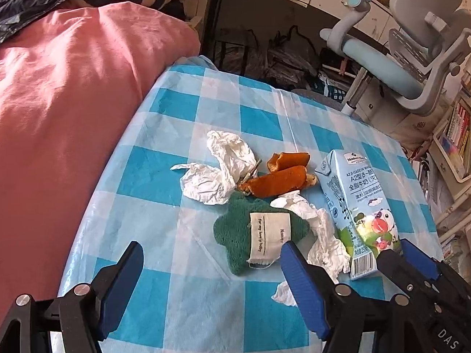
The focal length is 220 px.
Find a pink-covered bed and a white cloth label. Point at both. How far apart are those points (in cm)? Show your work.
Pink-covered bed: at (30, 150), depth ≈ 14.2 cm
White cloth label: at (258, 236), depth ≈ 15.2 cm
Offset across the image ≈ 19.6 cm
Depth offset = 15.2 - 14.2 = 1.0 cm
Total distance = √(offset across the image² + depth offset²) = √(19.6² + 1.0²) = 19.6 cm
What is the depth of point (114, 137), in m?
0.214
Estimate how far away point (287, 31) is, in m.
1.144
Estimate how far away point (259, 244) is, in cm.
15.0
